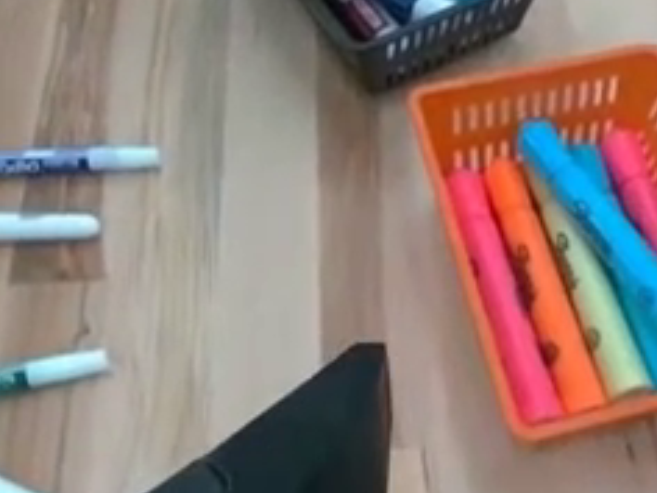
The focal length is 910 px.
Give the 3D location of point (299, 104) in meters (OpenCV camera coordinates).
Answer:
(-0.012, -0.068, 0.440)

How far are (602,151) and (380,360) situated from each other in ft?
1.026

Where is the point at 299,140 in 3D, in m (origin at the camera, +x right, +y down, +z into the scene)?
(-0.012, -0.050, 0.429)

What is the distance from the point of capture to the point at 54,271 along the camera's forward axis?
0.406 meters

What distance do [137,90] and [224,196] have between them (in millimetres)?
78

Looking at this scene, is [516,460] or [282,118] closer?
[516,460]

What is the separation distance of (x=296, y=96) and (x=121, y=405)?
0.541ft

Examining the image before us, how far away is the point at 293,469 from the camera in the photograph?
0.074 metres

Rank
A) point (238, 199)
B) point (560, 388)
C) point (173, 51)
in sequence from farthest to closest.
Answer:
point (173, 51)
point (238, 199)
point (560, 388)

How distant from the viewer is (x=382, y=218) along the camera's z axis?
40.3cm

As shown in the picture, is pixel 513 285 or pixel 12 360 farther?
pixel 12 360

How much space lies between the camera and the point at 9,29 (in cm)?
48.0

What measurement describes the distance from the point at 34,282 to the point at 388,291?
0.489 feet

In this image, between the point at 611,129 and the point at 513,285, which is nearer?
the point at 513,285

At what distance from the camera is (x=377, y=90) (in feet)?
1.415

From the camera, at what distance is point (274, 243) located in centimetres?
40.2

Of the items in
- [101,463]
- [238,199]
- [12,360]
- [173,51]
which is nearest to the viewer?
[101,463]

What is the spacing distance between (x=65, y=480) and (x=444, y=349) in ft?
0.497

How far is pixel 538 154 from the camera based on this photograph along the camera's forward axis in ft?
1.213

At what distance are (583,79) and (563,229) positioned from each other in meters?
0.066

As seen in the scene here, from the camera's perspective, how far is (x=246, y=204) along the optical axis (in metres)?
0.414

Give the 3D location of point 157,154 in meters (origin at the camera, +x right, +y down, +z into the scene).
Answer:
(-0.076, -0.042, 0.427)

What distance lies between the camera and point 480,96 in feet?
1.217
